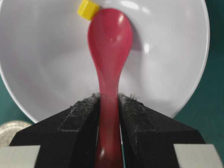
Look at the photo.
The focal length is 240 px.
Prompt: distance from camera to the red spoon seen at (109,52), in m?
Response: 0.182

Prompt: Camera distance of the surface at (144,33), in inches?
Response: 8.4

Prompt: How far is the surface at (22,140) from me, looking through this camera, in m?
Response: 0.084

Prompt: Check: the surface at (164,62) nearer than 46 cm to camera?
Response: Yes

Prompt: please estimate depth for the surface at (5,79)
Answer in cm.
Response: 17.8

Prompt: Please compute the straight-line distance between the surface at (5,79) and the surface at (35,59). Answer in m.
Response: 0.034

